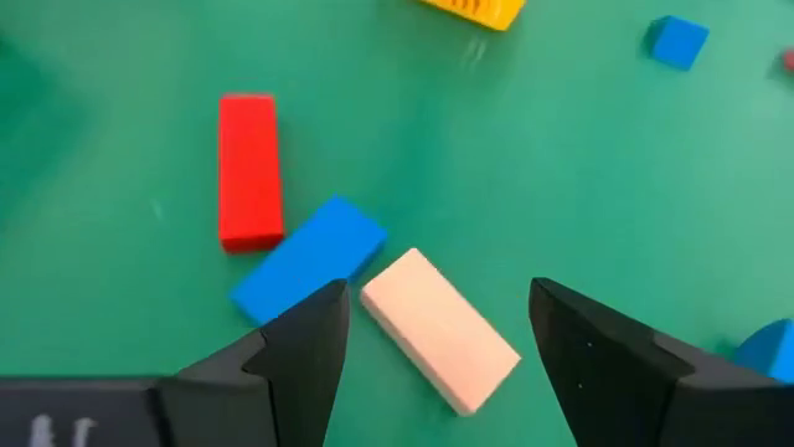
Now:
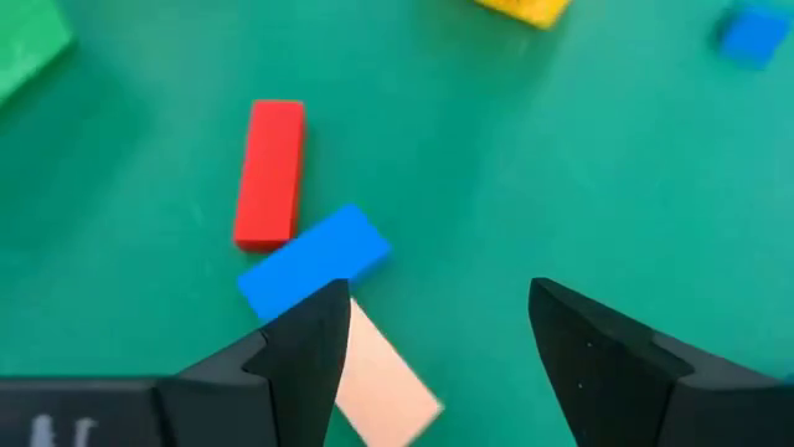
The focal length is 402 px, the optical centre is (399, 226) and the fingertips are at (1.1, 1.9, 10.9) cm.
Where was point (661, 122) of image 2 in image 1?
[612, 116]
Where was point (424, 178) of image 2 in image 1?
[404, 168]
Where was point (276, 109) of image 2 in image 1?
[246, 103]
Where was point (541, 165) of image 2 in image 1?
[509, 155]
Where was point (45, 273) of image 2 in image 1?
out of view
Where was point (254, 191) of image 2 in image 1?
[237, 185]
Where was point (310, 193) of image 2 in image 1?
[291, 186]
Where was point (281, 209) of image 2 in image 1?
[269, 202]
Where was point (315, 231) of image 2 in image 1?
[310, 223]
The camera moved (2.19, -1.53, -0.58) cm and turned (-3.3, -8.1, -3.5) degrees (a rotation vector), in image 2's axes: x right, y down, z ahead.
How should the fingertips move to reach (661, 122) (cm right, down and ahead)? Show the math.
Same point in image 1: (612, 116)
Lens distortion: small
Without the rotation = (612, 116) rotated by (3.3, 8.1, 3.5) degrees = (704, 96)
Disparity in x = 704 - 661 = 43 px
Pixels from centre = 704 - 399 = 305 px
Depth = (focal length × move right - pixels from centre × move ahead) / disparity = (402 × 2.19 - 305 × (-0.58)) / 43 = (880.38 - (-176.9)) / 43 = 1057.28 / 43 = 24.6 cm
Right of the camera ≈ 16.2 cm
Down from the camera ≈ -6.5 cm
From the fingertips = (right, down, depth) - fingertips = (16.2, -6.5, 24.6) - (1.1, 1.9, 10.9) = (15.1, -8.4, 13.7) cm
Would closing now pinch that exact spot? no
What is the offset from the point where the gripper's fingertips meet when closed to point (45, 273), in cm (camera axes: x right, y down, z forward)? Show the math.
Same point in image 1: out of view, so can't triangulate
Depth ≈ 17.1 cm
Right of the camera ≈ -15.3 cm
Down from the camera ≈ 2.0 cm
From the fingertips = (right, down, depth) - fingertips = (-15.3, 2.0, 17.1) - (1.1, 1.9, 10.9) = (-16.4, 0.1, 6.2) cm
Would closing now pinch that exact spot? no
